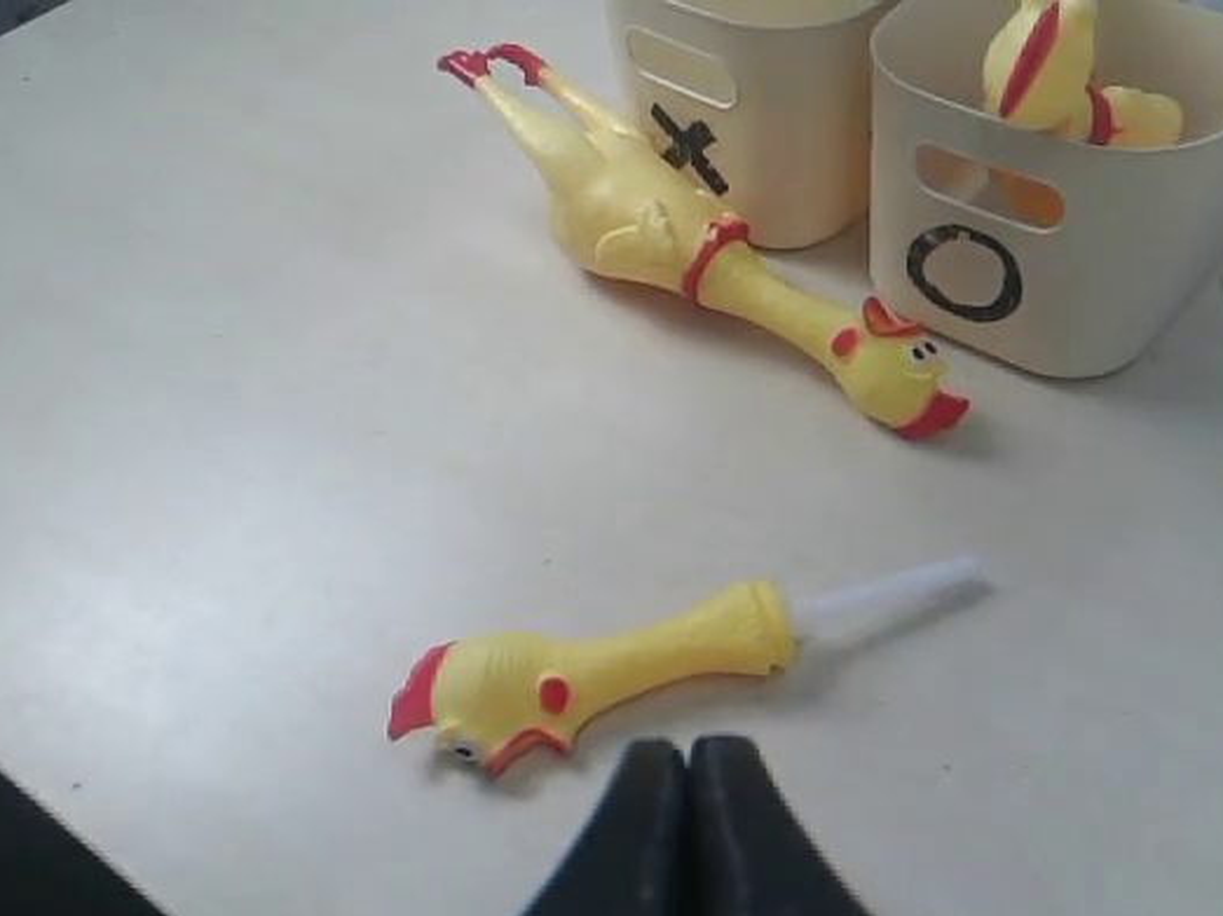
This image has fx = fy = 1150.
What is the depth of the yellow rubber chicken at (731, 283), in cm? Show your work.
True size: about 29.0 cm
Edges: (508, 126), (939, 430)
Size in the image = sqrt((939 - 508)^2 + (430 - 126)^2) = 527 px
Distance from the camera = focal length * true size / size in the image = 1150 * 29.0 / 527 = 63.3 cm
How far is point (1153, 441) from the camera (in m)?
0.573
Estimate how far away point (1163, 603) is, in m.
0.511
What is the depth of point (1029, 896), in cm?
43.0
